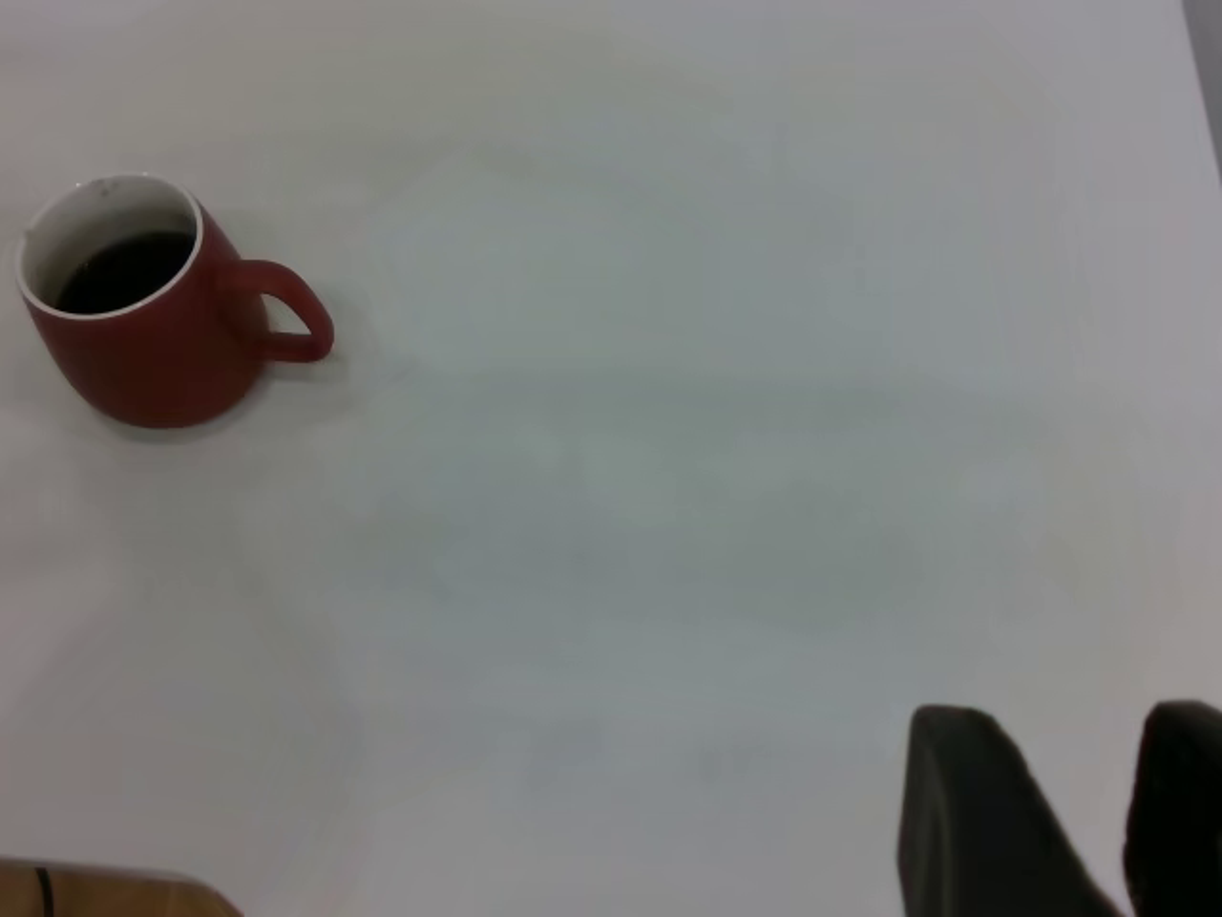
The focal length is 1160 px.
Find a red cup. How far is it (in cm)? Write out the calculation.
Pixel: (172, 358)
Endpoints: (104, 178), (230, 408)
Apparent size = sqrt((230 - 104)^2 + (408 - 178)^2) = 262 px
Real size ≈ 11.8 cm
Depth = focal length * real size / apparent size = 1160 * 11.8 / 262 = 52.2 cm
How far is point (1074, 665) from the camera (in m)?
0.511
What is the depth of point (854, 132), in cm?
67.4
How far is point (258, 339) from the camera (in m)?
0.565
